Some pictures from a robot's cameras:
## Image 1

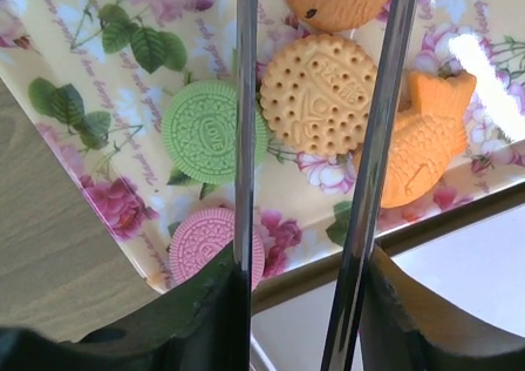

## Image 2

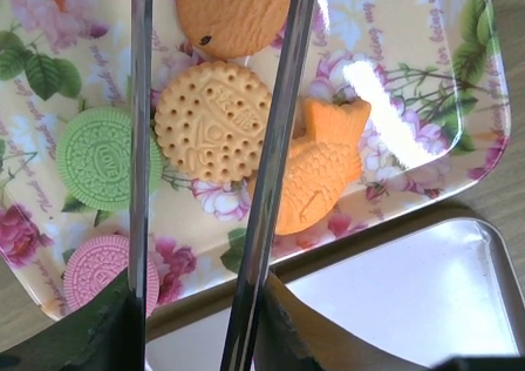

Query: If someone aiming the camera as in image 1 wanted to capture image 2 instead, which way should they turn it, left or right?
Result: right
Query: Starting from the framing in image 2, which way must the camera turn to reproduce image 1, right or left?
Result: left
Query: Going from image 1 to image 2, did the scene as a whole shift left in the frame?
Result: yes
